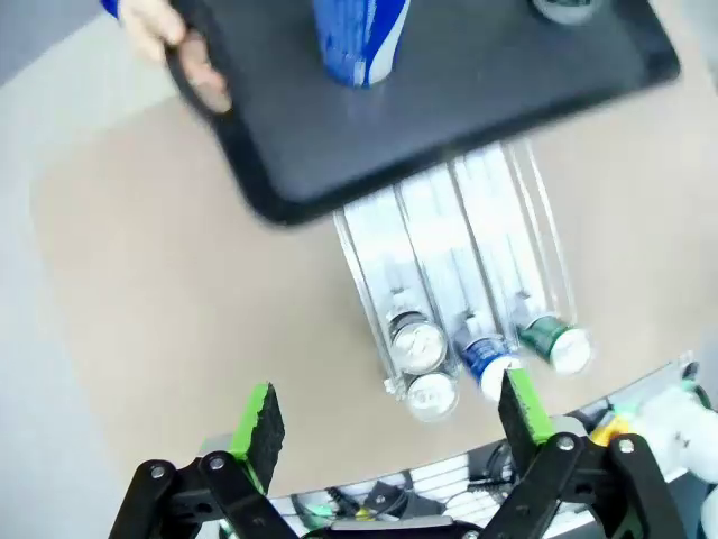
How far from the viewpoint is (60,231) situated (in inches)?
20.18

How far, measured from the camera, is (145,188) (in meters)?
0.500

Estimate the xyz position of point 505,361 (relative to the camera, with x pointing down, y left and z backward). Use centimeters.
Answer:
(8.2, -14.0, -36.7)

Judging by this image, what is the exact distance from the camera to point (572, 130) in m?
0.478

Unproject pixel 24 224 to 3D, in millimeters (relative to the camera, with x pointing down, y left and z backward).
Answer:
(-138, 907, -828)

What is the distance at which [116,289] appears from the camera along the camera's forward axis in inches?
20.41

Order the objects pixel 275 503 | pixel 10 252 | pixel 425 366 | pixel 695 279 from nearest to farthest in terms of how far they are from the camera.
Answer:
pixel 425 366 < pixel 695 279 < pixel 275 503 < pixel 10 252

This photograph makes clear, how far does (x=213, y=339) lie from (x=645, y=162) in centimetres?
67.1

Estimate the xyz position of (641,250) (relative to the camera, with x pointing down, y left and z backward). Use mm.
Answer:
(-35, -412, -493)

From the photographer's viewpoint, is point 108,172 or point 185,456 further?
point 185,456

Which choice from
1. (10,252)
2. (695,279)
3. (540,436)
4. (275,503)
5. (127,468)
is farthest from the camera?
(10,252)

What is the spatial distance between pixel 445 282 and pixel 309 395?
234 mm

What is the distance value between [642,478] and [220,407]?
54.8cm

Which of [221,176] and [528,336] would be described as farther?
[221,176]

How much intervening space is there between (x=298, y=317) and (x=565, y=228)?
0.372 metres

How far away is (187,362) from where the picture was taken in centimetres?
52.6

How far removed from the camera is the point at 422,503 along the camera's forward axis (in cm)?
68.8

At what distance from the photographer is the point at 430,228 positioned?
1.614ft

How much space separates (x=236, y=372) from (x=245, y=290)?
11.5cm

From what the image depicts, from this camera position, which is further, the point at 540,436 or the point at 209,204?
the point at 209,204

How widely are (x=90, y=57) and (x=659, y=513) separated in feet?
3.946

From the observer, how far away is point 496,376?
369 millimetres

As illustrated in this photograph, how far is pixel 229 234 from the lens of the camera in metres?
0.505
